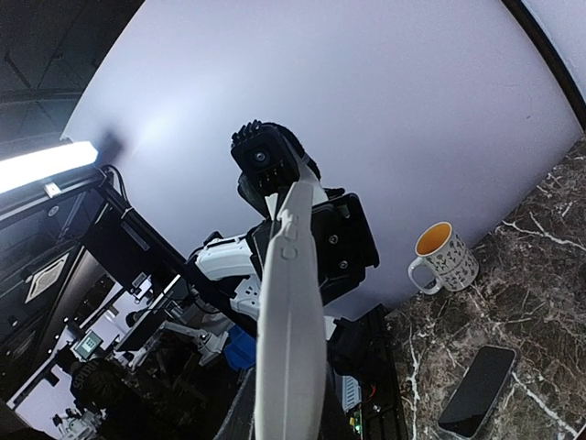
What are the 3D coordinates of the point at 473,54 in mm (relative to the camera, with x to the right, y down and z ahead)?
(407, -356, 524)

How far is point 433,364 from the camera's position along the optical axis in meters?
0.465

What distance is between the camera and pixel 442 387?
41.1 centimetres

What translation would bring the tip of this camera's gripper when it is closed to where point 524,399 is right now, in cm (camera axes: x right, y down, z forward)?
(31.4, 18.2, 18.8)

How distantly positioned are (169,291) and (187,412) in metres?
2.826

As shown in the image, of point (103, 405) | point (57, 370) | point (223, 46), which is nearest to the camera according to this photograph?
point (223, 46)

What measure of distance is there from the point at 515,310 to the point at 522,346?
0.238 ft

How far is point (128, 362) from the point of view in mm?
3071

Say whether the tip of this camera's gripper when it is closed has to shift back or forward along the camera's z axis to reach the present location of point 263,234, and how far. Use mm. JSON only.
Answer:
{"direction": "forward", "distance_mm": 151}

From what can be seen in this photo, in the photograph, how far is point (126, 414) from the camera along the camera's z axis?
7.272 ft

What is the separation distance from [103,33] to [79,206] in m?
2.865

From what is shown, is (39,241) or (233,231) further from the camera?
(39,241)

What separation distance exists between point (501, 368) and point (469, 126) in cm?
48.4

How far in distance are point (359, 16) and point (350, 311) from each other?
26.80 inches

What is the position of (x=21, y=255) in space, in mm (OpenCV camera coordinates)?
(-3775, 493, 3393)

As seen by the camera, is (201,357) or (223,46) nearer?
(223,46)

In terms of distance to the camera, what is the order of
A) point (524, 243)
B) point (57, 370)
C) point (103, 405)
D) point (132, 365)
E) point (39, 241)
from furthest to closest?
point (39, 241) > point (132, 365) > point (57, 370) > point (103, 405) > point (524, 243)

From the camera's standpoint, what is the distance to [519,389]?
29.8cm

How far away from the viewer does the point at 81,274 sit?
191.00 inches

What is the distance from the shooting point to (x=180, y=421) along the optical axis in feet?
8.959

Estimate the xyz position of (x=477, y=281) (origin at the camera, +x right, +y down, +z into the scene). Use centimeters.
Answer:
(37.4, 11.8, 52.2)

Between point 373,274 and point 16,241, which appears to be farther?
point 16,241

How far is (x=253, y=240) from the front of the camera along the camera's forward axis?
0.259 metres

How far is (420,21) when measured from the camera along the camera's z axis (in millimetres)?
519

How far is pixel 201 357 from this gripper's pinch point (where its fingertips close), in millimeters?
1398

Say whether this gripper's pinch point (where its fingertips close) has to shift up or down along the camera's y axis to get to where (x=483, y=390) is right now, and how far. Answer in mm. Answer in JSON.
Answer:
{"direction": "down", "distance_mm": 188}

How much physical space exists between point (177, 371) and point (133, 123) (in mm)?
3435
